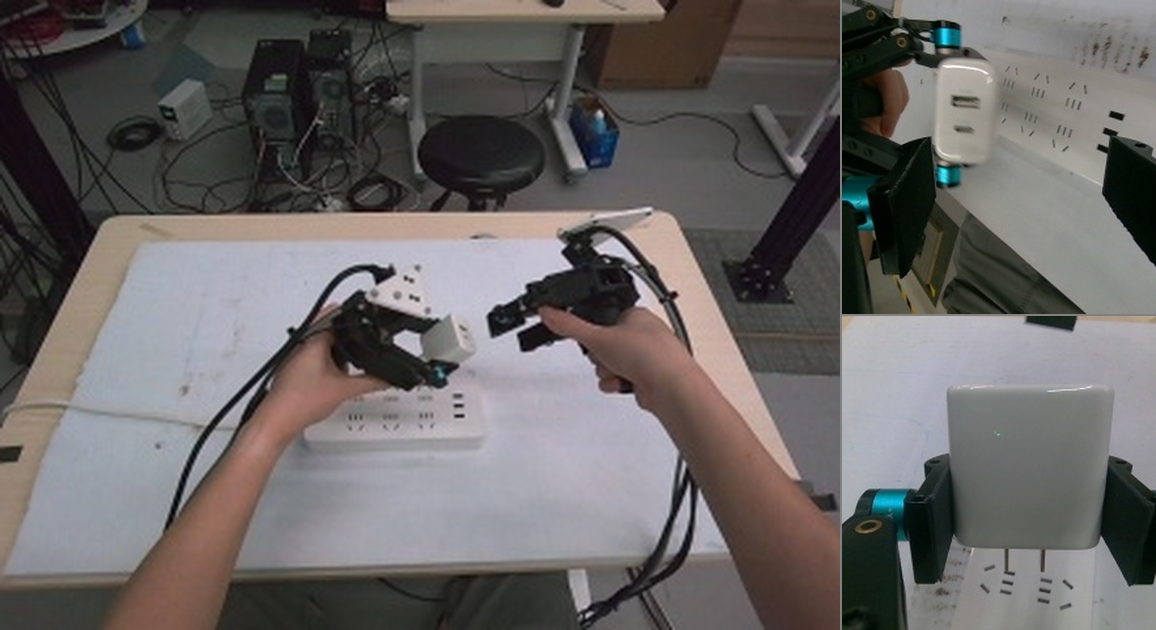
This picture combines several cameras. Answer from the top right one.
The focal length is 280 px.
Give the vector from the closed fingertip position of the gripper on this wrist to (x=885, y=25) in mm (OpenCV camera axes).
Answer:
(-72, -85, 50)

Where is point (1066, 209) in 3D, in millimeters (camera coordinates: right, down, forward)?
(69, 54, 293)

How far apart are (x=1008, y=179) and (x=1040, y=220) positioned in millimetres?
63

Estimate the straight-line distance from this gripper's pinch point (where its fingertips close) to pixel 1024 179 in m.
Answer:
0.221

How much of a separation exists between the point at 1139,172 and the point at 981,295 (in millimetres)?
576

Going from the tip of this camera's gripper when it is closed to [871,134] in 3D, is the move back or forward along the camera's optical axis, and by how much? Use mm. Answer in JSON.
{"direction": "forward", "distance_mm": 66}

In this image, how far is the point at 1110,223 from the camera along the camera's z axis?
260 mm

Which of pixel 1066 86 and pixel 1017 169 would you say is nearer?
pixel 1066 86

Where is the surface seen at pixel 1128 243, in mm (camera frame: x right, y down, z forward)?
(113, 76, 249)

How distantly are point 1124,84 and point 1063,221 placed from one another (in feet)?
0.485

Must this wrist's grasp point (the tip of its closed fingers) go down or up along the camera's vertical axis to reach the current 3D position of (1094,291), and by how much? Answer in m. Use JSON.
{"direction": "down", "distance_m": 0.120}

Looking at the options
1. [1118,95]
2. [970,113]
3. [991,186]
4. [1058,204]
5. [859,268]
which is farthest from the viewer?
[991,186]

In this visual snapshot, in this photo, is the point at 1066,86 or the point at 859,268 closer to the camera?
the point at 859,268

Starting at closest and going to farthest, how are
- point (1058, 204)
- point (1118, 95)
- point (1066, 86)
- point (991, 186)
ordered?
point (1118, 95) → point (1066, 86) → point (1058, 204) → point (991, 186)

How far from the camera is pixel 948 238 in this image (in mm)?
1528

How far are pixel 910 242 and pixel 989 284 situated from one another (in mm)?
540

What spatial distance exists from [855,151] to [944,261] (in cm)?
152.6

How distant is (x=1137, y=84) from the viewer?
0.699 feet

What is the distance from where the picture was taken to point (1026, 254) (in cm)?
33.4

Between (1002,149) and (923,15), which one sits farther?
(923,15)

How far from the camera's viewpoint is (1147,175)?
0.287 ft

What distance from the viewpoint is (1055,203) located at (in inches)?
11.92

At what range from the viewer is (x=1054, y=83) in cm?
26.6

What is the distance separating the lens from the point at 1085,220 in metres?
0.278

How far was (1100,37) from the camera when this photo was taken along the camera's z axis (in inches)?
10.33

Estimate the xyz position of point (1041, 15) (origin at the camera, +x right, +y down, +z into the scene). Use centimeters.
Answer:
(4.6, -15.4, 30.8)

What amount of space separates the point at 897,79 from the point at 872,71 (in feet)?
0.189
